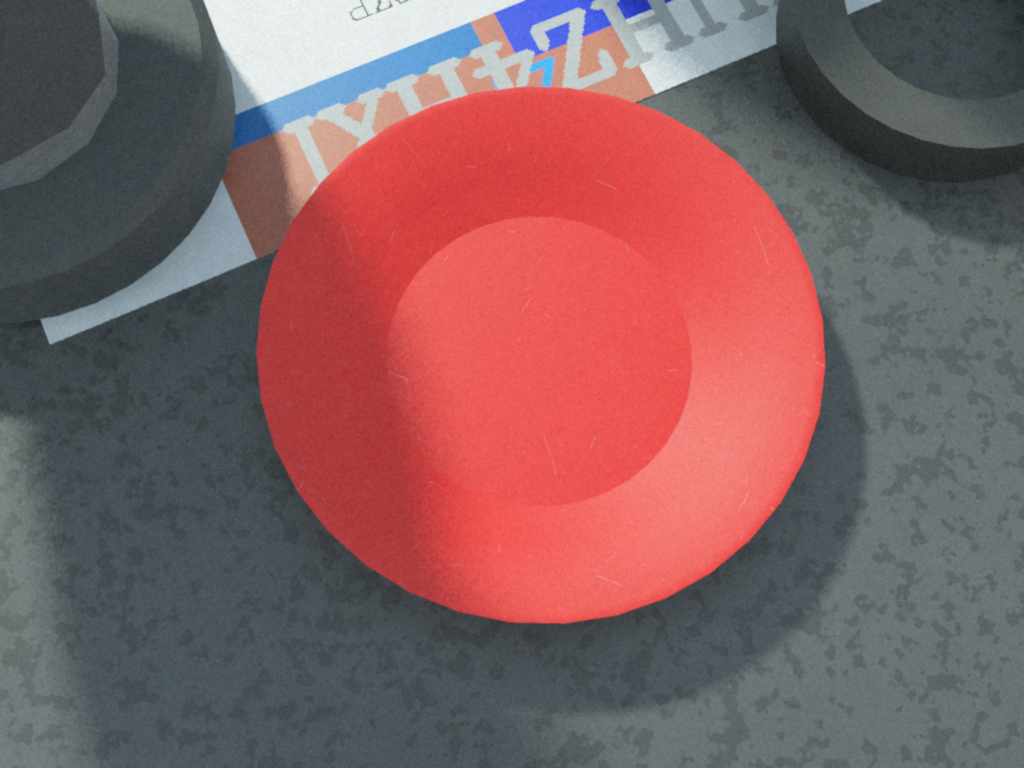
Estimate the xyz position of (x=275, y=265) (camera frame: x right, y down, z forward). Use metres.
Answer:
(-0.072, -0.036, 0.373)

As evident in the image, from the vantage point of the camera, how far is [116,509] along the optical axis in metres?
0.37

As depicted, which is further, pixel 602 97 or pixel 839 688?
pixel 602 97

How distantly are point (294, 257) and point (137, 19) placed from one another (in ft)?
0.30

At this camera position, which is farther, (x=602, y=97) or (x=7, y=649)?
(x=602, y=97)

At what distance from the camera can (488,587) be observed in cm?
34.8

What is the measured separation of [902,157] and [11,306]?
0.28 metres

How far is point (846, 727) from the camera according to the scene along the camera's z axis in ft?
1.17

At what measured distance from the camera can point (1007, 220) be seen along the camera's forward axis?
406mm

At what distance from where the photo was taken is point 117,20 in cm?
38.3

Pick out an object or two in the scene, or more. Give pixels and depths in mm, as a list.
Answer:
- plate (540, 354): 385 mm

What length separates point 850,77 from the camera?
0.39 m

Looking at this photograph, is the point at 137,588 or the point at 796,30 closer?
the point at 137,588

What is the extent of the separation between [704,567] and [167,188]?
19.4 centimetres

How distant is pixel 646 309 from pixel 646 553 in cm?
8.1

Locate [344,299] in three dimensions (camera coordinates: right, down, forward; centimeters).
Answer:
(-5.2, -2.6, 38.2)

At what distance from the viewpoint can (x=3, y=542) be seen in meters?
0.37

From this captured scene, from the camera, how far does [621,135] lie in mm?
393
